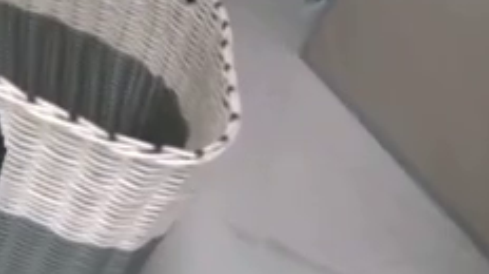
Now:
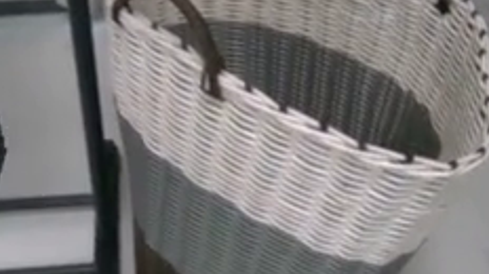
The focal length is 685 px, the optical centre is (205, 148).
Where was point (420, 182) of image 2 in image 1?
[168, 170]
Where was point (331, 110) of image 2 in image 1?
[82, 96]
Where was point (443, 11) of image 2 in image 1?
[189, 0]
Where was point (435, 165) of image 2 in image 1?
[182, 154]
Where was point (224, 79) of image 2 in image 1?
out of view
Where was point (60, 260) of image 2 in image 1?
out of view
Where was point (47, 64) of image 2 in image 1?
out of view
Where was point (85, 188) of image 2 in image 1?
out of view
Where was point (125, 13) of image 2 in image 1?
out of view
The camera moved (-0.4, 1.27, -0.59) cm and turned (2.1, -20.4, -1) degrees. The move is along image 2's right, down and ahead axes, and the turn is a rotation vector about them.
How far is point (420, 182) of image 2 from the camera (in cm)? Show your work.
In image 1: (168, 170)
Lens distortion: small
Without the rotation = (168, 170) rotated by (-2.1, 20.4, 1) degrees = (418, 199)
Shift in y = 199 - 182 = 17 px
Pixels from centre = 199 - 148 = 51 px
Depth = (focal length * move down - pixels from centre * move ahead) / shift = (685 * 1.27 - 51 * (-0.59)) / 17 = (869.95 - (-30.09)) / 17 = 900.04 / 17 = 52.9 cm
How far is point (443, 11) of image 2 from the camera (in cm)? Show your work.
In image 1: (189, 0)
Lens distortion: small
Without the rotation = (189, 0) rotated by (-2.1, 20.4, 1) degrees = (443, 20)
Shift in y = 20 - 11 = 9 px, too small to triangulate
Estimated depth ~ 74.3 cm
